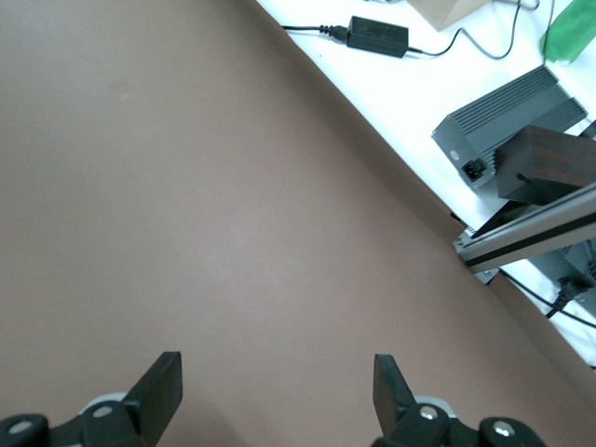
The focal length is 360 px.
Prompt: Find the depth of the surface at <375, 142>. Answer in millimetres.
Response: Around 561 millimetres.

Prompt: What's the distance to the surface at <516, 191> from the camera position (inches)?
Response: Looks like 18.7 inches.

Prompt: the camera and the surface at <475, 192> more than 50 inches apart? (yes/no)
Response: no

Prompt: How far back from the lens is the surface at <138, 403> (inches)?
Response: 4.5 inches.

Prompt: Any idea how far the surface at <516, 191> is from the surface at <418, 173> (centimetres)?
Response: 14.0 centimetres

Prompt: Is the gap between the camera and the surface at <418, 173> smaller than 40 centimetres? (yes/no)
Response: no

